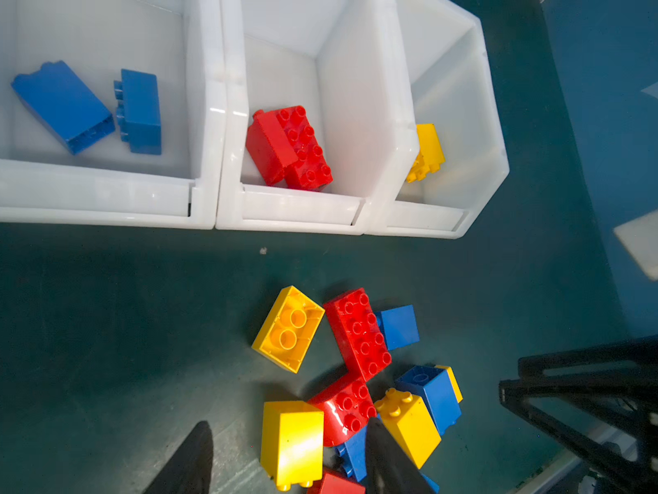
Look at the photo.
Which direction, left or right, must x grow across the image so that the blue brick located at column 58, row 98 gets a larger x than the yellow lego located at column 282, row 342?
Left.
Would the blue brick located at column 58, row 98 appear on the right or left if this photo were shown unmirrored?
Left.
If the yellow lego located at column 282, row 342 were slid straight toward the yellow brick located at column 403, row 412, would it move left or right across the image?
Right.
